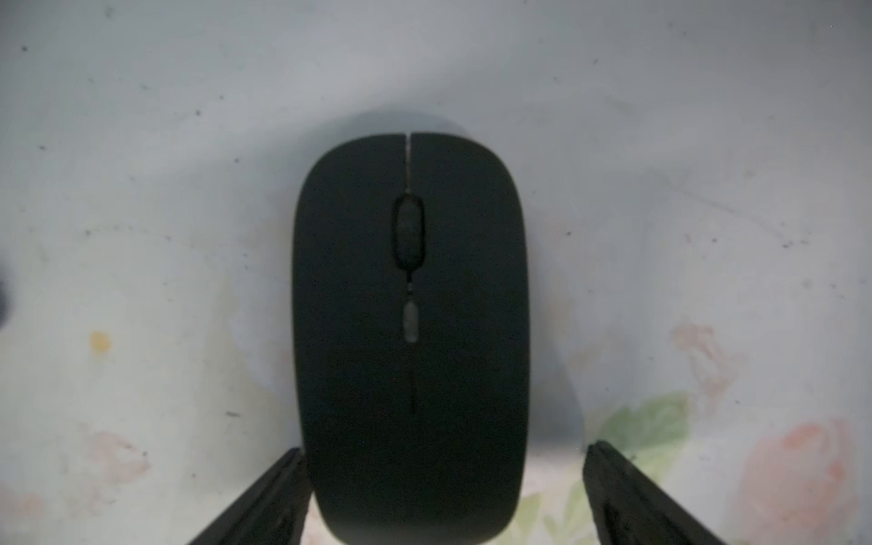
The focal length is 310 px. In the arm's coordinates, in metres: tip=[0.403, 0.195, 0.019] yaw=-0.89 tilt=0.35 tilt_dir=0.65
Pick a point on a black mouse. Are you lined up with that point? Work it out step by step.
Black mouse: at (411, 307)
Where the gripper would land: (442, 457)
Gap right in the image ≈ -0.008 m
Gap up in the image ≈ 0.048 m
Image right, in the arm's axes = (cos(yaw), sin(yaw)) = (cos(-0.89), sin(-0.89)) = (0.629, -0.777)
Image up, in the arm's axes = (-sin(yaw), cos(yaw)) = (0.777, 0.629)
Move = gap right × image right + gap up × image up = -0.008 × (0.629, -0.777) + 0.048 × (0.777, 0.629) = (0.032, 0.036) m
Goal = tip + move = (0.403, 0.195) + (0.032, 0.036) = (0.435, 0.231) m
Length of the move = √(0.032² + 0.036²) = 0.048 m
Lined up (within 0.02 m)? 0.048 ≥ 0.02, so no
